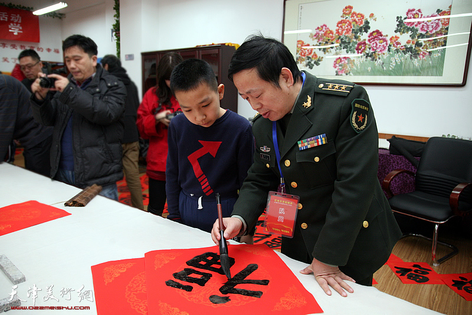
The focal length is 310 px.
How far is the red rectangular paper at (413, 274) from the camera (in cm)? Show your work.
Opposite edges: (389, 265), (443, 283)
True size ≈ 40.4 cm
Apparent size = √((443 - 389)² + (283 - 265)²) = 57 px
Distance from the camera = focal length × true size / apparent size = 310 × 40.4 / 57 = 219.7 cm
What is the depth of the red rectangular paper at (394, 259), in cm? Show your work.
Opposite edges: (390, 254), (403, 262)
True size ≈ 11.4 cm
Apparent size = √((403 - 390)² + (262 - 254)²) = 15 px
Distance from the camera = focal length × true size / apparent size = 310 × 11.4 / 15 = 235.6 cm
